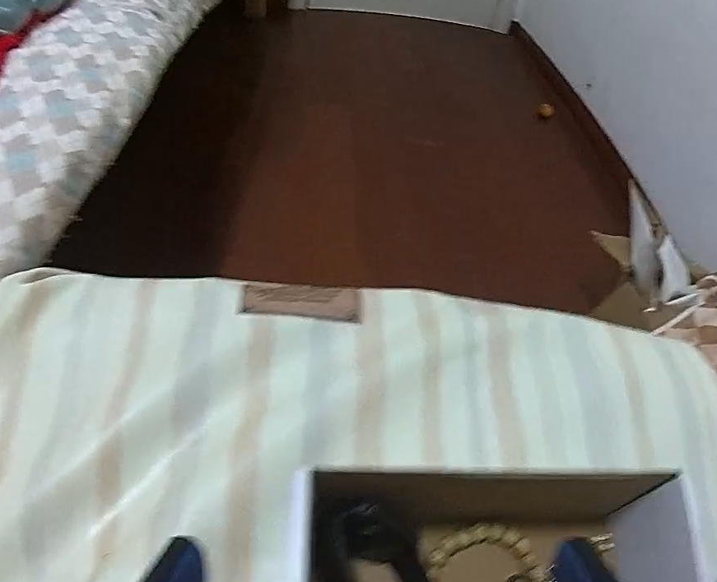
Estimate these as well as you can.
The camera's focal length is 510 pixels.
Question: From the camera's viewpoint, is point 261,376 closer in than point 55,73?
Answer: yep

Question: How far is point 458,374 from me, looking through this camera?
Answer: 11.3 inches

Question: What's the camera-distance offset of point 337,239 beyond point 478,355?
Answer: 27.3 inches

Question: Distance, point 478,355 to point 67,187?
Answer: 15.2 inches

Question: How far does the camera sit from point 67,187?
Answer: 16.1 inches

